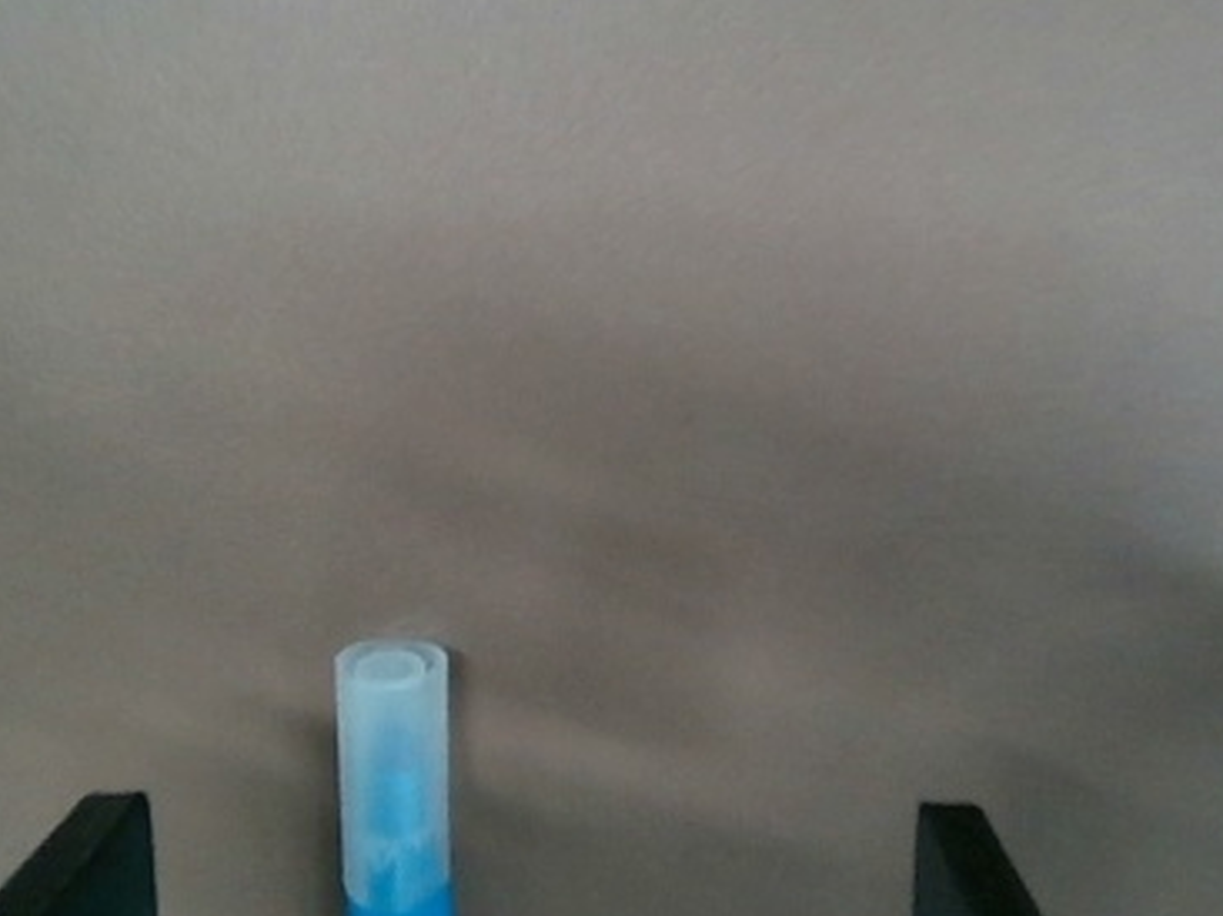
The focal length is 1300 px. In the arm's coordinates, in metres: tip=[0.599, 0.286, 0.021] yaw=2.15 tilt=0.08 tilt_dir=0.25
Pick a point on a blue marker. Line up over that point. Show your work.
Blue marker: pixel (392, 683)
Spot straight below the gripper: (561, 740)
Error right in the image ≈ -0.023 m
Error up in the image ≈ 0.011 m
Image right, in the arm's axes = (cos(yaw), sin(yaw)) = (cos(2.15), sin(2.15)) = (-0.547, 0.837)
Image up, in the arm's axes = (-sin(yaw), cos(yaw)) = (-0.837, -0.547)
Move = error right × image right + error up × image up = -0.023 × (-0.547, 0.837) + 0.011 × (-0.837, -0.547) = (0.003, -0.025) m
Goal = tip + move = (0.599, 0.286) + (0.003, -0.025) = (0.602, 0.261) m
Length of the move = √(0.003² + (-0.025)²) = 0.025 m
Lined up before the move (within 0.02 m)? 0.025 ≥ 0.02, so no
